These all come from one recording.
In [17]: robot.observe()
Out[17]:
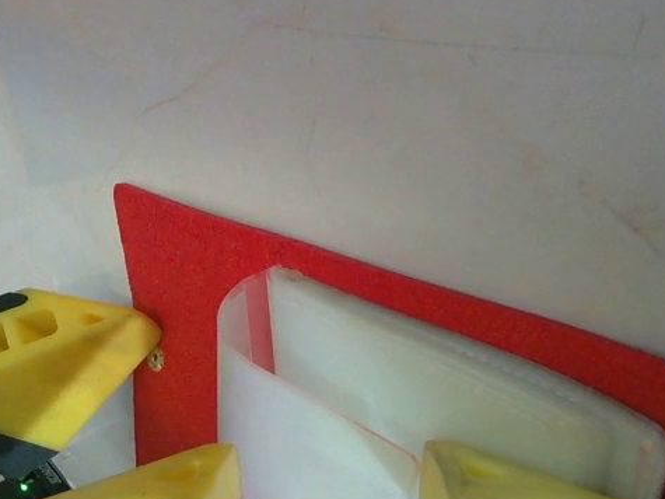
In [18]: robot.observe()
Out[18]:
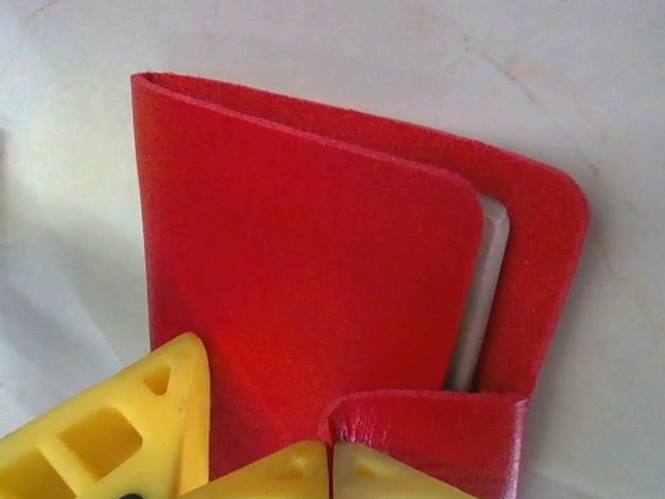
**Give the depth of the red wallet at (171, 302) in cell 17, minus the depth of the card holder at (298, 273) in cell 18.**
0.062 m

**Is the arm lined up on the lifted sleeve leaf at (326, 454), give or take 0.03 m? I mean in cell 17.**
yep

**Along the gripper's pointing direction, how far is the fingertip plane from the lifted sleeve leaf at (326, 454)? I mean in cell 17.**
0.017 m

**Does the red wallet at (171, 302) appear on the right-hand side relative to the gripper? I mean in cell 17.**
nope

